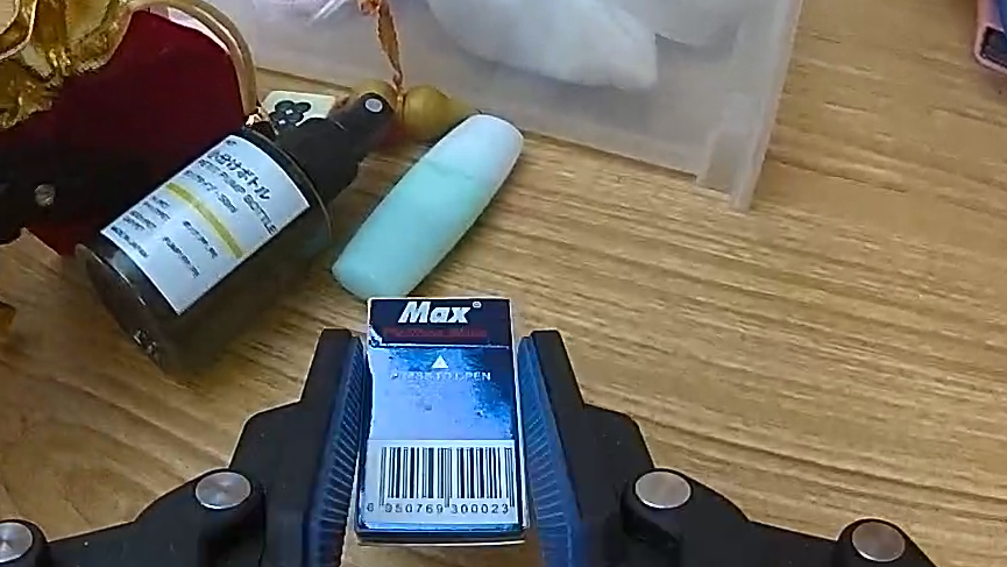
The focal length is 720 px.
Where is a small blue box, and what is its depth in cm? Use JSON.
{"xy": [442, 418], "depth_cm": 11.1}
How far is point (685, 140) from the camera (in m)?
0.20
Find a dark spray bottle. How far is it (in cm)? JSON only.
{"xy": [225, 238], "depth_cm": 15.1}
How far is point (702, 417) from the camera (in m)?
0.15
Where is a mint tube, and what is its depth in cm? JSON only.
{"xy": [428, 205], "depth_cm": 19.0}
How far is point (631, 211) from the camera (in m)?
0.20
